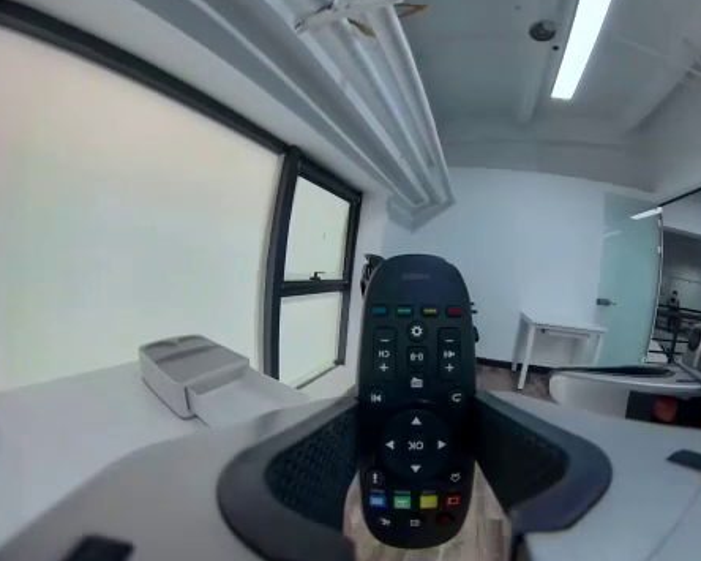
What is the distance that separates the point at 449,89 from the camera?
2.125m

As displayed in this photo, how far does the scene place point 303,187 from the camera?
1.598 m

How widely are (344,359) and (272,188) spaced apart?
1643 millimetres

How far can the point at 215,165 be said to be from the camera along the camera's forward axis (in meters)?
1.098

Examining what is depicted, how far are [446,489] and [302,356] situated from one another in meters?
1.952

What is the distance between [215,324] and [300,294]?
622 mm

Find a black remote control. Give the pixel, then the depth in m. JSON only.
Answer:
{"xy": [416, 400], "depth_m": 0.084}

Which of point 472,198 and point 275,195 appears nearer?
point 275,195

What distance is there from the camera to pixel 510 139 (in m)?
2.240

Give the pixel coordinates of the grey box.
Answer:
(191, 370)

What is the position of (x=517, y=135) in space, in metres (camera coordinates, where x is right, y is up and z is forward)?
(1.950, 1.857, 2.195)

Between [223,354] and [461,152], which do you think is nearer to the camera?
[223,354]

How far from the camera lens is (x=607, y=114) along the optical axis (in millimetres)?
1410

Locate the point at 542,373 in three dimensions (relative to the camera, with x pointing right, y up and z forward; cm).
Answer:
(220.9, -114.5, 211.1)

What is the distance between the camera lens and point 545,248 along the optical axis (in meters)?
2.070

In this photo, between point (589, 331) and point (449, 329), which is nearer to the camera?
point (449, 329)

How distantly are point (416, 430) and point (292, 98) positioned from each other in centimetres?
132.5

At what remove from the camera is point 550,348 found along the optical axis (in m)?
2.063

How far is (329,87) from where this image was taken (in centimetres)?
109.8
